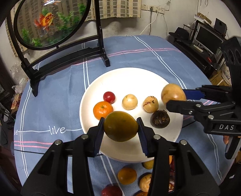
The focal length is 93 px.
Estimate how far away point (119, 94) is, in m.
0.256
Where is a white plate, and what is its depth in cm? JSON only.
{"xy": [128, 78], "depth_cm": 27.8}
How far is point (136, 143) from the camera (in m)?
0.182
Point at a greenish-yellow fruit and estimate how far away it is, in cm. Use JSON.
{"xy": [120, 126], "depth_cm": 9.2}
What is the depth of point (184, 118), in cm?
21.2
